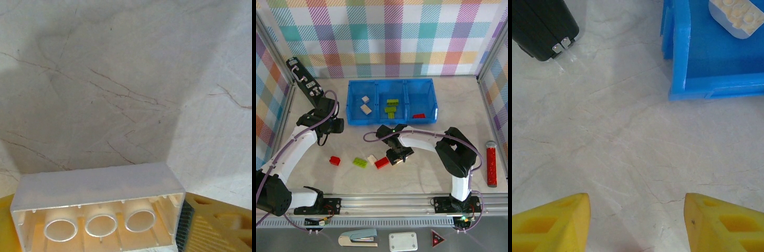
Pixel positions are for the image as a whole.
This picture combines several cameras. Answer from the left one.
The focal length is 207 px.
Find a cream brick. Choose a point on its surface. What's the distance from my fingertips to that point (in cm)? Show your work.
Where the fingertips would meet: pixel (100, 204), depth ~ 9.3 cm
Cream brick: pixel (97, 202), depth ~ 7.5 cm
Forward = object depth - fingertip depth = 7.5 - 9.3 = -1.8 cm
Right of the fingertips ~ -0.1 cm
Down from the fingertips ~ -0.7 cm
Total distance = sqrt(forward**2 + right**2 + down**2) = sqrt((-1.8)**2 + (-0.1)**2 + (-0.7)**2) = 1.9 cm
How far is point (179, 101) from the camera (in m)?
0.087
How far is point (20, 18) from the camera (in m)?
0.067
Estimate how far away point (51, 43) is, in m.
0.071
